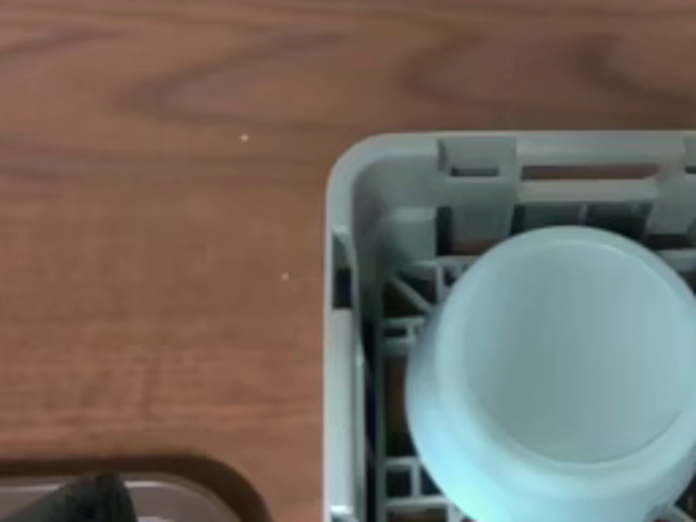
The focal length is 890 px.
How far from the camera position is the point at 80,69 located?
47.9 centimetres

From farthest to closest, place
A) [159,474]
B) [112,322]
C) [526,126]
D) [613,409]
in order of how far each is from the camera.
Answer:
1. [526,126]
2. [112,322]
3. [159,474]
4. [613,409]

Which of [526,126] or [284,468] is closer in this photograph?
[284,468]

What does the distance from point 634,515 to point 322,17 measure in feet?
1.026

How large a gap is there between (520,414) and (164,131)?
9.93 inches

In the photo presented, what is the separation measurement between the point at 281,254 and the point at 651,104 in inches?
8.12

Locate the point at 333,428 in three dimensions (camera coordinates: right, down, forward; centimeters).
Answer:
(-0.3, 5.2, 28.6)

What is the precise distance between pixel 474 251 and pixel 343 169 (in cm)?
9.2

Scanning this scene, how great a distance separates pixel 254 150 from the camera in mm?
452

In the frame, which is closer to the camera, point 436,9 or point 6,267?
point 6,267

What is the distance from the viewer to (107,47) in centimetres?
48.4

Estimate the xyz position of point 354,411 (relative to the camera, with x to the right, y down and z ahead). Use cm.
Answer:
(0.4, 4.8, 29.3)

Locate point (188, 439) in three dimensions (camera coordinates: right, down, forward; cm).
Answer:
(-6.2, 7.3, 39.2)

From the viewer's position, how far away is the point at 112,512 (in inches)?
3.94

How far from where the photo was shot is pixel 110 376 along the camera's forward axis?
407 mm

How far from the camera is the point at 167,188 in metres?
0.445

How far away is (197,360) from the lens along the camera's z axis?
1.333 feet

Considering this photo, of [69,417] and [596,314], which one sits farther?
[69,417]

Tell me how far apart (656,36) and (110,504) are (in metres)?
0.443

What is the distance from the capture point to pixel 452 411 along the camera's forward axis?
294 mm

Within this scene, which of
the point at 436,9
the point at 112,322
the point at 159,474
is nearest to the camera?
the point at 159,474

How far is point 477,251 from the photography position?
0.392 metres

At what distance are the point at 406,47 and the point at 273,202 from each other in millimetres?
114
